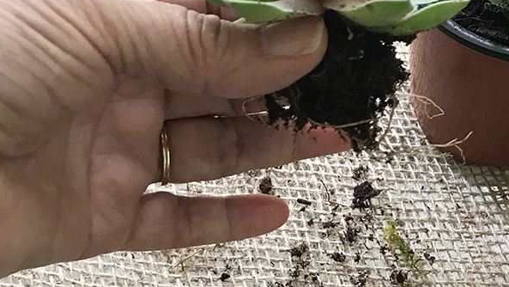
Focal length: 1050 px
What's the span of the gold ring at 165,156 along its longest direction in cm? Tell me briefly. Answer: Best guess, 2.1 cm.
What's the minimum gripper opening that fits around the dark soil clump at 345,85 in cm? Tell me briefly. Answer: Close to 4.7 cm.
Please give distance of the gold ring at 165,156 from the terracotta pot at 487,76. Report lengths in cm. Answer in a sentence. Answer: I get 12.0 cm.
